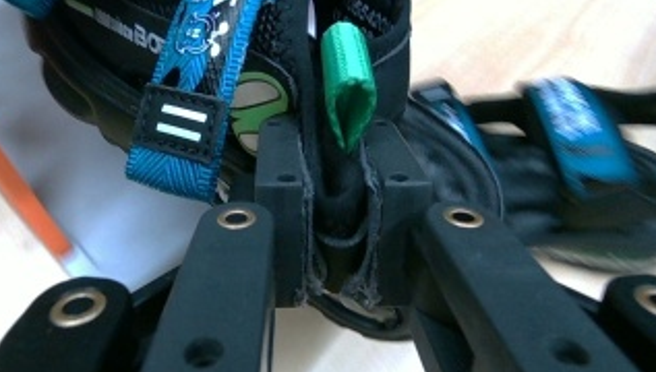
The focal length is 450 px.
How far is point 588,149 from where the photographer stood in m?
0.174

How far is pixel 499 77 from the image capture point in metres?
0.313

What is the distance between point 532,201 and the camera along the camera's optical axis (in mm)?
210

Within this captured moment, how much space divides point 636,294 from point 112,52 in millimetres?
137

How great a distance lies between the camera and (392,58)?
0.124 m

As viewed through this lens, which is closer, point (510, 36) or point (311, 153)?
point (311, 153)

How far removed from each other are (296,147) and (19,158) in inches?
6.82

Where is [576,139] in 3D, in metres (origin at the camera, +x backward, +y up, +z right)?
(-0.177, 0.018, 0.094)

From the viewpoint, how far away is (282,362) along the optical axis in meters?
0.184

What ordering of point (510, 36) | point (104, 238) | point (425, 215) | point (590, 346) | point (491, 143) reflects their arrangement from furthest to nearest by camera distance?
point (510, 36) > point (491, 143) > point (104, 238) > point (425, 215) > point (590, 346)

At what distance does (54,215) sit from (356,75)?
160 mm

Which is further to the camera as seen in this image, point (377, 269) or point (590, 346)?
point (377, 269)

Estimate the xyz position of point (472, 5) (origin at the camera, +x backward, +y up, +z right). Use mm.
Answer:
(-358, 144, 114)

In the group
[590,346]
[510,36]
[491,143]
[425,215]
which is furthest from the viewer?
[510,36]

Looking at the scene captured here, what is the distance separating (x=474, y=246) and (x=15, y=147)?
0.216m

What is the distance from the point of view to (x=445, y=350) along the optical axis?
75mm

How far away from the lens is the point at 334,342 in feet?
0.633

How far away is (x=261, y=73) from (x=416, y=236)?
0.052m

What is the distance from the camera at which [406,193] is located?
8.4 centimetres

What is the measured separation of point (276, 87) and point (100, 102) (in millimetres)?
61

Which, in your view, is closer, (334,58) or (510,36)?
(334,58)

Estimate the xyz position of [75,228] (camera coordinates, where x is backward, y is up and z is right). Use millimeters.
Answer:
(-186, -18, -109)

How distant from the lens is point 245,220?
0.076 m
